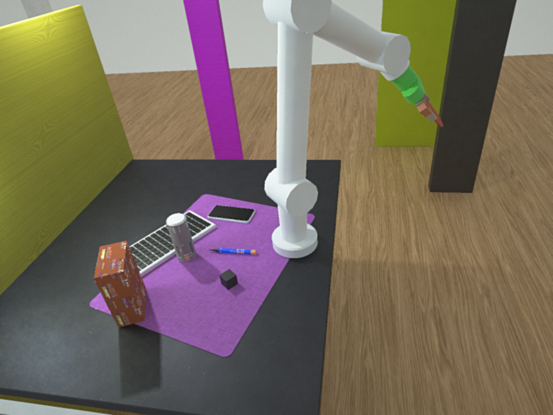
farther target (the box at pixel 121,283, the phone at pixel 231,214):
The phone.
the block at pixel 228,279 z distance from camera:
38.5 inches.
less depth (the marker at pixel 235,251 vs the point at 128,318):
The point at 128,318.
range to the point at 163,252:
43.9 inches.
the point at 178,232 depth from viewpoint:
40.7 inches.
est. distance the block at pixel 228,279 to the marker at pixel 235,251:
5.2 inches.
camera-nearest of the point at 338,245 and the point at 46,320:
The point at 46,320.
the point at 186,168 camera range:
61.2 inches.
